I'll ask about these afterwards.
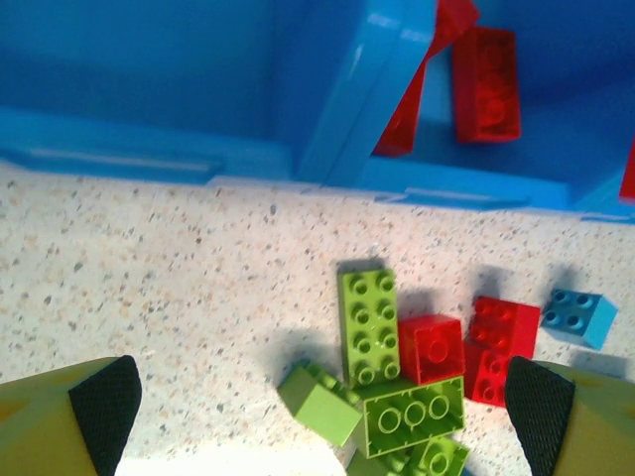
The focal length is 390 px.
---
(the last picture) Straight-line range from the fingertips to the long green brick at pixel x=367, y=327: twelve centimetres.
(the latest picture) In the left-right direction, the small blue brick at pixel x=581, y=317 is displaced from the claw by seventeen centimetres right.
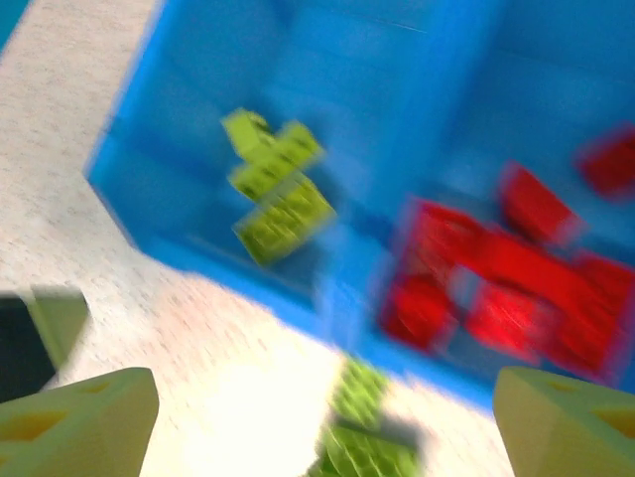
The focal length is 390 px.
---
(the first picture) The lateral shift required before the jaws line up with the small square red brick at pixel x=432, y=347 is six centimetres right.
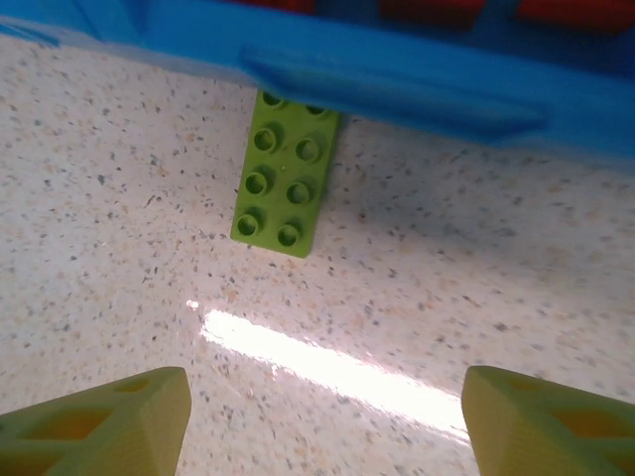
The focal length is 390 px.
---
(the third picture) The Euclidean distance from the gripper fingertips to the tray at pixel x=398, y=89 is seven centimetres.
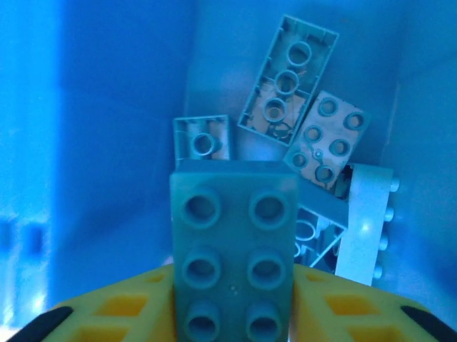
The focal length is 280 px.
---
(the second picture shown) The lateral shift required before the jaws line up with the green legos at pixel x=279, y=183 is three centimetres left.
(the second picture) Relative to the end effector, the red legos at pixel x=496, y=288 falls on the right.
